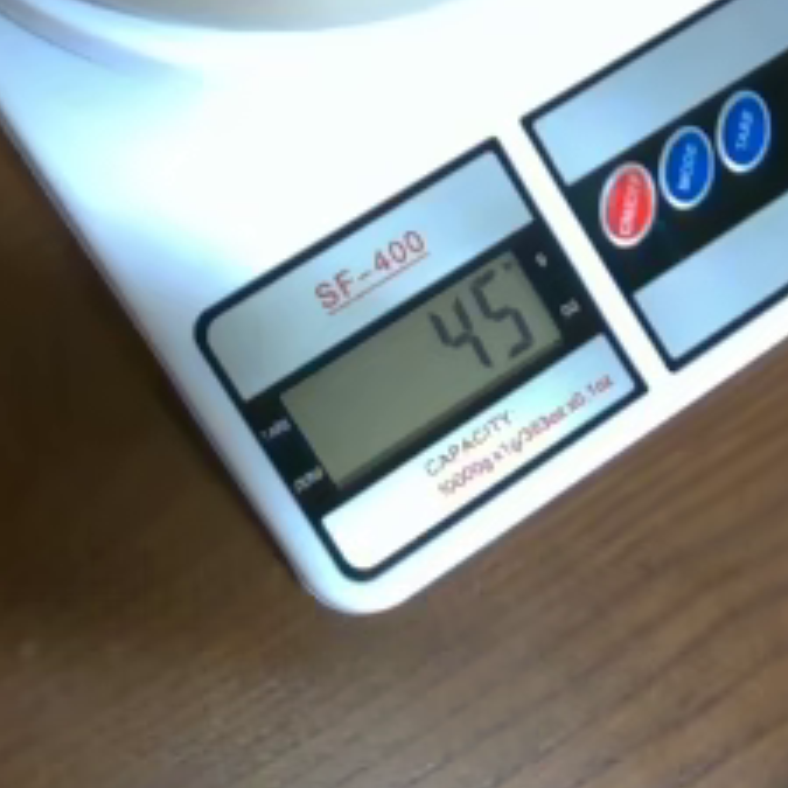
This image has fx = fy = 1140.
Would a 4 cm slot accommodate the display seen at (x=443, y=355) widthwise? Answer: yes
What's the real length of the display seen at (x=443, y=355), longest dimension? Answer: about 5.1 cm
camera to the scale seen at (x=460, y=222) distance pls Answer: about 20.7 cm
